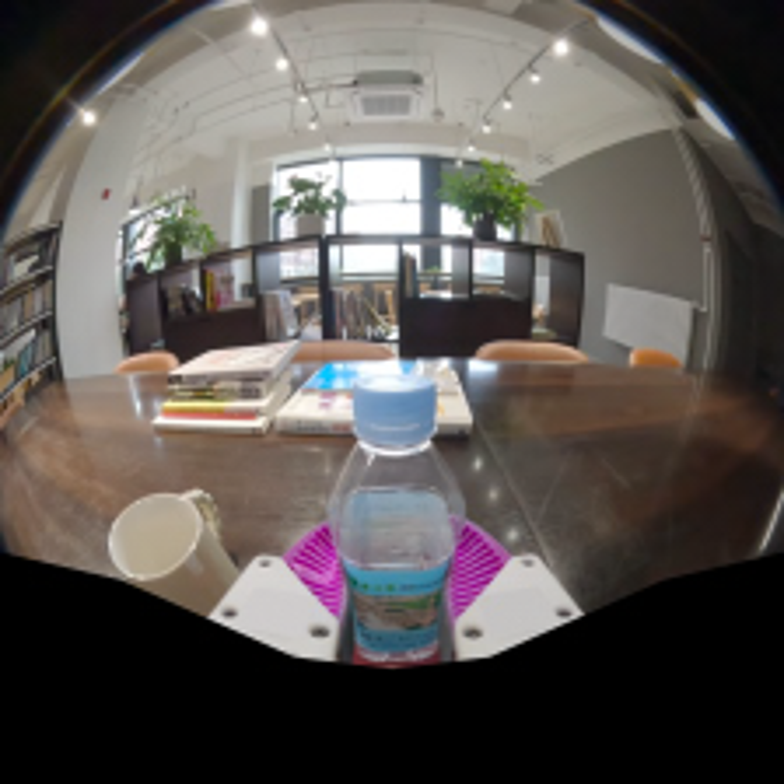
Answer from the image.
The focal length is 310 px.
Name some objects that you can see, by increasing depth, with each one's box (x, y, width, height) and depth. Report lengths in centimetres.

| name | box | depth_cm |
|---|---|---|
| book | [273, 385, 199, 53] | 44.3 |
| book | [168, 340, 130, 45] | 51.3 |
| book | [301, 360, 157, 36] | 58.5 |
| orange chair | [294, 340, 102, 24] | 83.0 |
| orange chair | [116, 350, 62, 24] | 83.4 |
| orange chair | [476, 340, 112, 24] | 83.4 |
| green potted plant | [133, 200, 84, 70] | 133.9 |
| green potted plant | [438, 161, 104, 81] | 138.8 |
| green potted plant | [273, 175, 73, 63] | 145.4 |

